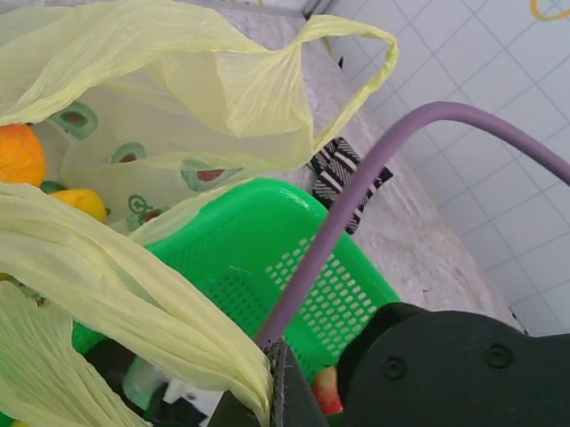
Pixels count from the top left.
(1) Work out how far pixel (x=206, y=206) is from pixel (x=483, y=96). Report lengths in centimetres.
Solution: 57.9
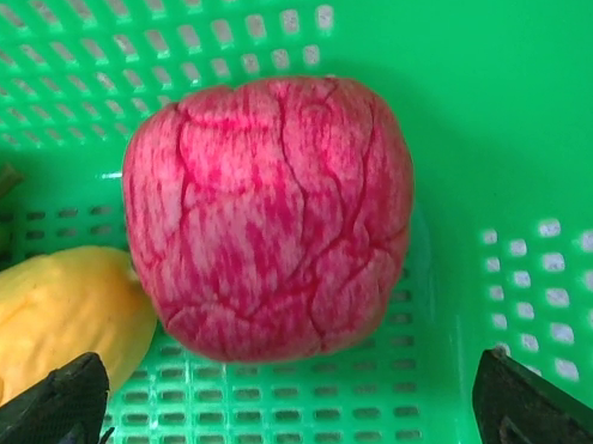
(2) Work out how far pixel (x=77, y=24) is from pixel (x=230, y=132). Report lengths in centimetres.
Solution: 4.2
